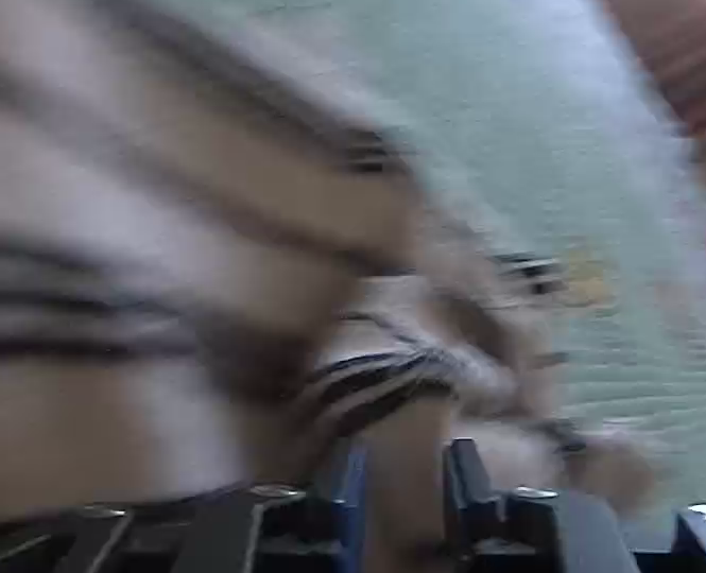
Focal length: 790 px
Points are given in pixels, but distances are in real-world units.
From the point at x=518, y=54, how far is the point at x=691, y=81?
187.2 cm

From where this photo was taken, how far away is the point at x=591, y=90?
99.0 cm

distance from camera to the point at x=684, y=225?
116.5 cm

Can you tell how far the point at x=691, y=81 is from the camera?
232.4 cm

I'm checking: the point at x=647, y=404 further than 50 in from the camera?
no

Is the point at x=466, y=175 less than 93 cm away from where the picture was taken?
yes

